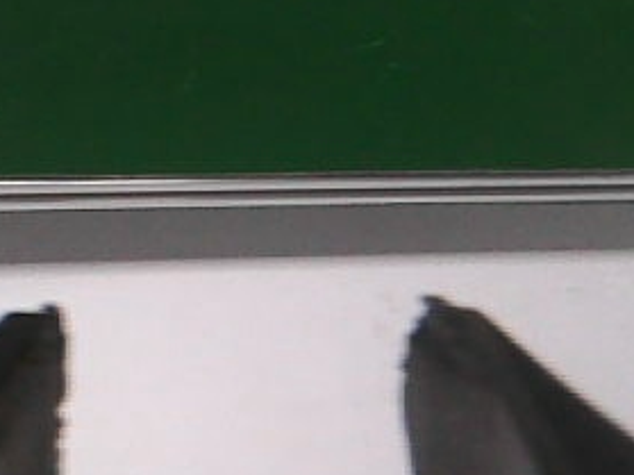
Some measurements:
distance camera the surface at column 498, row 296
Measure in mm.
391 mm

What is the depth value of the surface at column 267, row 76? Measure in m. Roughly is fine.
0.32 m

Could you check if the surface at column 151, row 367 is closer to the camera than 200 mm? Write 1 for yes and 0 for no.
0

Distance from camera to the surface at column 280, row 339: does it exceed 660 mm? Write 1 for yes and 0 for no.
0

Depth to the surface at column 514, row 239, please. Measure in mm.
399 mm

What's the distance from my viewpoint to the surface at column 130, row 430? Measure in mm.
348 mm

